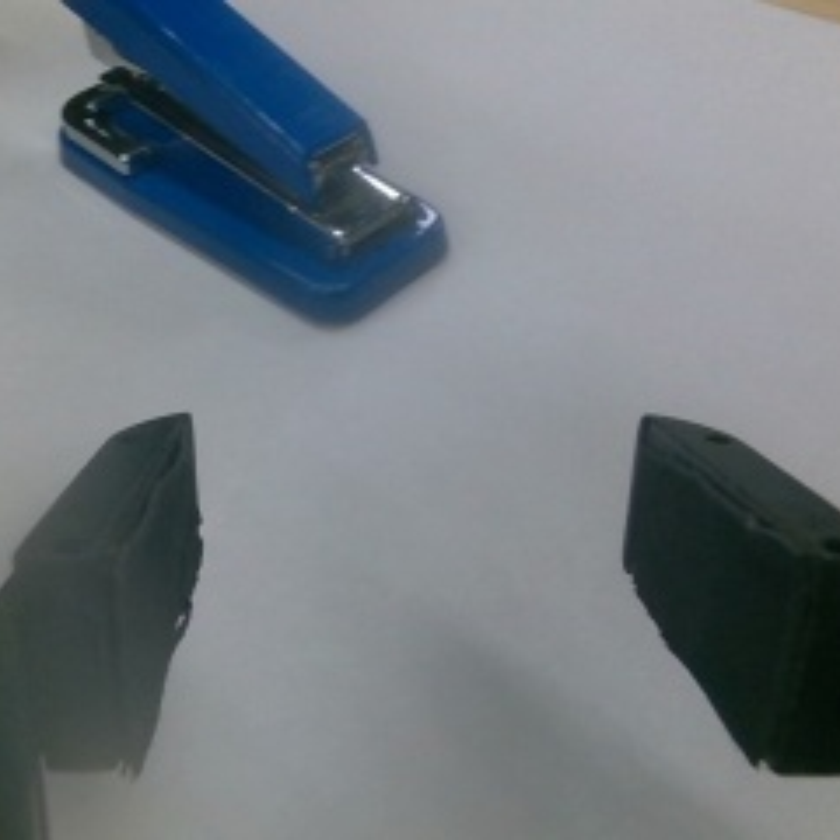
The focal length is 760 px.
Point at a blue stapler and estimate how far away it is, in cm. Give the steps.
Location: (208, 134)
Edge pixels: (183, 235), (296, 66)
Size in pixels = √((296 - 183)² + (235 - 66)²) = 203 px
Physical size ≈ 5.4 cm
Depth = focal length · physical size / size in pixels = 760 · 5.4 / 203 = 20.2 cm
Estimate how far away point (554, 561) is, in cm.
15.1
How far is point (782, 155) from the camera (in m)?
0.239
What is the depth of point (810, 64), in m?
0.275
